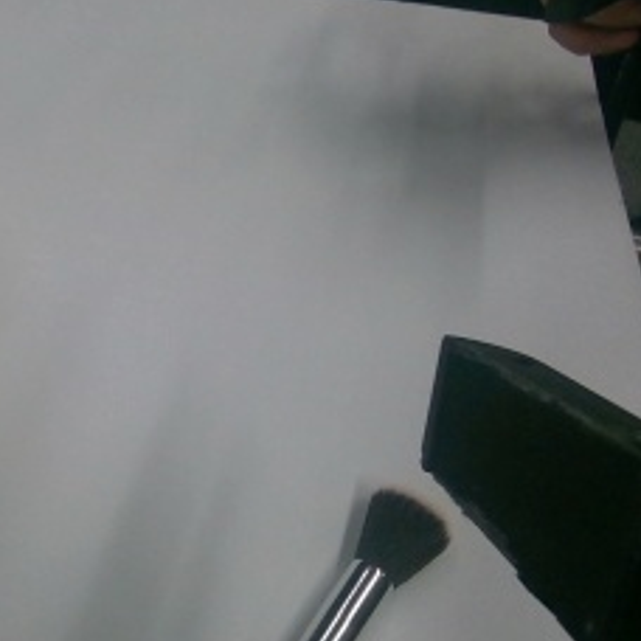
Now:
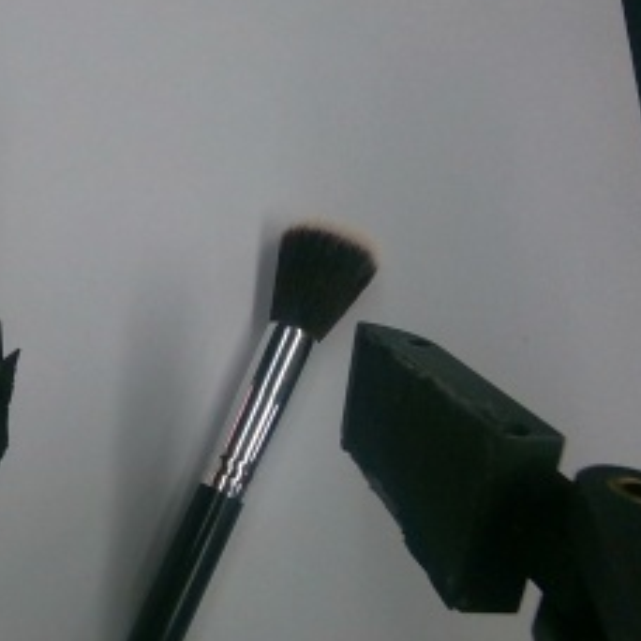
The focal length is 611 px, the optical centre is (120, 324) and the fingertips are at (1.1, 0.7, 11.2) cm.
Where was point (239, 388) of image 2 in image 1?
[321, 606]
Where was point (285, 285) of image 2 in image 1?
[370, 533]
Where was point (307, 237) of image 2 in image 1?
[393, 499]
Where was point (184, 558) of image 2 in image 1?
out of view
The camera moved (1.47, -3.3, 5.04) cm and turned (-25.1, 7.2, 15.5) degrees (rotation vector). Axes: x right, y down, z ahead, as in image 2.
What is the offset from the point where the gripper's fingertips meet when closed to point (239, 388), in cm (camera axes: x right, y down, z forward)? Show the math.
Same point in image 1: (321, 606)
Lens distortion: small
Corrected for the turn = (321, 606) rotated by (25.1, -7.2, -15.5) degrees = (253, 273)
Disparity in y = 273 - 388 = -115 px
Pixels from centre = 273 - 324 = -51 px
Depth = (focal length * move down - pixels from centre * move ahead) / disparity = (611 * (-3.3) - (-51) * 5.04) / (-115) = (-2016.3 - (-257.04)) / (-115) = -1759.26 / (-115) = 15.3 cm
Right of the camera = (x - centre x) * depth / focal length = (239 - 120) * 15.3 / 611 = 3.0 cm
Down from the camera = (y - centre y) * depth / focal length = (388 - 324) * 15.3 / 611 = 1.6 cm
Offset = (right, down, depth) - fingertips = (3.0, 1.6, 15.3) - (1.1, 0.7, 11.2) = (1.9, 0.9, 4.1) cm
Would the fingertips close on that exact spot? no
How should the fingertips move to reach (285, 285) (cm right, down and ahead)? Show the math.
Same point in image 1: (370, 533)
Lens distortion: small
Corrected for the turn = (370, 533) rotated by (25.1, -7.2, -15.5) degrees = (287, 199)
Disparity in y = 199 - 285 = -86 px
Pixels from centre = 199 - 324 = -125 px
Depth = (focal length * move down - pixels from centre * move ahead) / disparity = (611 * (-3.3) - (-125) * 5.04) / (-86) = (-2016.3 - (-630)) / (-86) = -1386.3 / (-86) = 16.1 cm
Right of the camera = (x - centre x) * depth / focal length = (285 - 120) * 16.1 / 611 = 4.3 cm
Down from the camera = (y - centre y) * depth / focal length = (285 - 324) * 16.1 / 611 = -1.0 cm
Offset = (right, down, depth) - fingertips = (4.3, -1.0, 16.1) - (1.1, 0.7, 11.2) = (3.2, -1.7, 4.9) cm
Would the fingertips close on that exact spot? no
